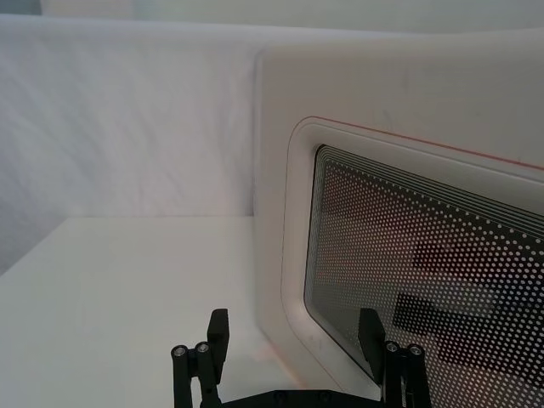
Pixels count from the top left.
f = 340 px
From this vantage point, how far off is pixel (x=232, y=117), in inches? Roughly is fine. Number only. 20
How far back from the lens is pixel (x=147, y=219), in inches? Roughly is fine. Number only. 22
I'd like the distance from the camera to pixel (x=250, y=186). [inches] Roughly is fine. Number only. 22
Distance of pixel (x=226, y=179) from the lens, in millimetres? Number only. 552
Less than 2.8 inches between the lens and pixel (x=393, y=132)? No.
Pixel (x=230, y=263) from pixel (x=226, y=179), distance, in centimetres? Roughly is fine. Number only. 17
